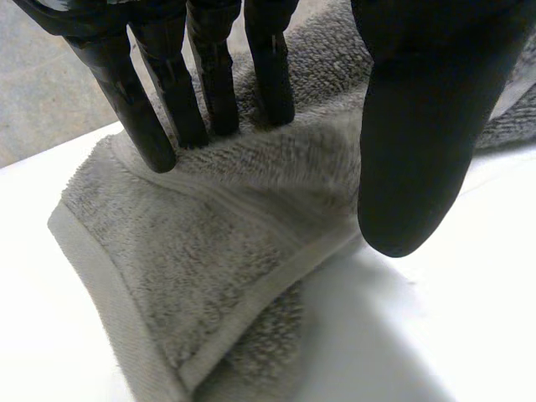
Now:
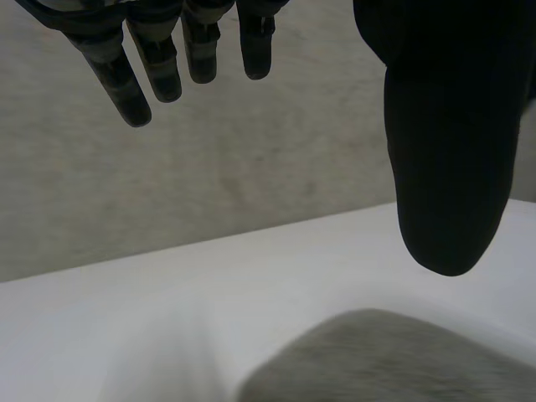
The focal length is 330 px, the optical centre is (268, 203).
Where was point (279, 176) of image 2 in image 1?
out of view
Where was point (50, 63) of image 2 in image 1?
out of view
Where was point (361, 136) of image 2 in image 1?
out of view
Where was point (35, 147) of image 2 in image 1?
out of view
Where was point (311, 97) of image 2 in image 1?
out of view
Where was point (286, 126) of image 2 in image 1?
out of view
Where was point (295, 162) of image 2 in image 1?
out of view
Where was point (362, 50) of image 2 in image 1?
out of view
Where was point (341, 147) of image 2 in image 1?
out of view
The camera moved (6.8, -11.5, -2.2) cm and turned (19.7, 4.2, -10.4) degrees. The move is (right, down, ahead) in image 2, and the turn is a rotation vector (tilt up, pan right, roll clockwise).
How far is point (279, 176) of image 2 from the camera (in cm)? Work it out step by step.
In image 1: out of view, so can't triangulate
Depth ≈ 71.8 cm
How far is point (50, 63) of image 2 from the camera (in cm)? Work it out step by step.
In image 1: out of view, so can't triangulate
Depth ≈ 54.1 cm
